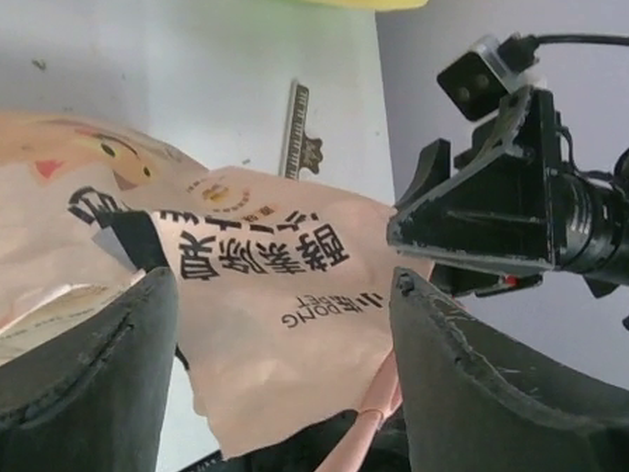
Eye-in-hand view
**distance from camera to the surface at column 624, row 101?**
70.8 cm.

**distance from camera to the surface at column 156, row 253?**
22.6 cm.

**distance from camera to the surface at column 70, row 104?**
41.7 cm.

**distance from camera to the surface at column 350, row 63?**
74.2 cm.

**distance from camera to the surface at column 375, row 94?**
78.8 cm.

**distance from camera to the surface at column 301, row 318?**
23.9 cm.

